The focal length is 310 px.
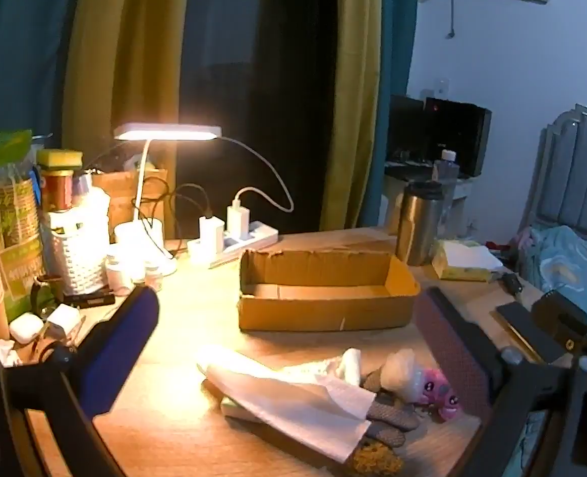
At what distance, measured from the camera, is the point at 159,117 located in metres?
0.568

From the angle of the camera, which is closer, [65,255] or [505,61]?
[65,255]

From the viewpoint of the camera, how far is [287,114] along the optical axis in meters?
1.216

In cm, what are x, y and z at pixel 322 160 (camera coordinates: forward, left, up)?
(122.6, -11.9, 31.7)

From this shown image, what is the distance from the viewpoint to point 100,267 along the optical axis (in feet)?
1.402

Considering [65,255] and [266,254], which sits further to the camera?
[266,254]

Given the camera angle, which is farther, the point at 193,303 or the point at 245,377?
the point at 193,303

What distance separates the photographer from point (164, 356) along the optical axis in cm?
35.2

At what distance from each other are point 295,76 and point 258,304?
111.7 cm

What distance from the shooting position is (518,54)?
55.95 inches

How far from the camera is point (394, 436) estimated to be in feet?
0.802

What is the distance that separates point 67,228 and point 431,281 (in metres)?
0.645

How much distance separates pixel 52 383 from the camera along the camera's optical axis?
0.054 meters

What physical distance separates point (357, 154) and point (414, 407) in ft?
3.367

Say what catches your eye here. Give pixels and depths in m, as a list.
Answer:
- white cloth (302,402): 0.278 m

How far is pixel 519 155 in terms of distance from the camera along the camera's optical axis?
167.4 cm

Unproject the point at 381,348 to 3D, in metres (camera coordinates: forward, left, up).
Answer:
(0.409, -0.125, -0.158)

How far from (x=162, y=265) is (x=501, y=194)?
220.5 centimetres
